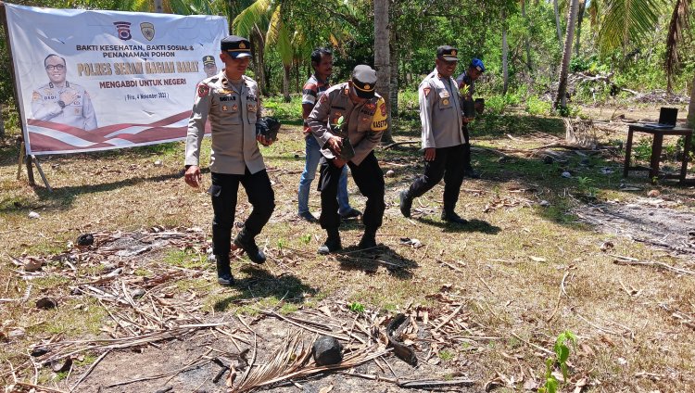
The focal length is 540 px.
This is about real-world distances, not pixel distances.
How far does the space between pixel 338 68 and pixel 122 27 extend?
9890mm

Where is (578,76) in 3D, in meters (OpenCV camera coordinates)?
(9.74, -5.05, 22.75)

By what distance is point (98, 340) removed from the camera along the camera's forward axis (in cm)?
384

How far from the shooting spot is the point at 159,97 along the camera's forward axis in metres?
9.77

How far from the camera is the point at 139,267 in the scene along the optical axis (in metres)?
5.20

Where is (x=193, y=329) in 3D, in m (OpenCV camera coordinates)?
(-1.15, 0.99, 4.03)

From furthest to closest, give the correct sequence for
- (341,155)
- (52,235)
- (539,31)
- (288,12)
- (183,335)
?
(539,31), (288,12), (52,235), (341,155), (183,335)

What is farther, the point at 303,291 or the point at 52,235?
the point at 52,235

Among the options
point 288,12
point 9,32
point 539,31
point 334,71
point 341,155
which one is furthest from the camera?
point 539,31

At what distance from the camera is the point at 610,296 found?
14.7 ft

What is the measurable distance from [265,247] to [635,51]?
950 inches

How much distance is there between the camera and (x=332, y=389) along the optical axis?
3.33m

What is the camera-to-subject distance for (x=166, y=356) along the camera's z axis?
370 cm

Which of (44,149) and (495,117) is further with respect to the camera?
(495,117)

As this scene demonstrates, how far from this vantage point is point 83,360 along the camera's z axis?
3.62 metres

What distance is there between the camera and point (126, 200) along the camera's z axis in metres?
7.65

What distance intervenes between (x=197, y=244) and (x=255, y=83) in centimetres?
204

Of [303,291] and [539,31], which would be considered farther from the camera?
[539,31]

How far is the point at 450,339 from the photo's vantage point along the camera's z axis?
387 centimetres

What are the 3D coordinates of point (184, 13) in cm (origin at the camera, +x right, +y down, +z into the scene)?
(-694, -781, 2306)

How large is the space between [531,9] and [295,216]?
3052 centimetres

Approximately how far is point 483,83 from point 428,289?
26.0m

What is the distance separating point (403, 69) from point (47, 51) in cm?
2268
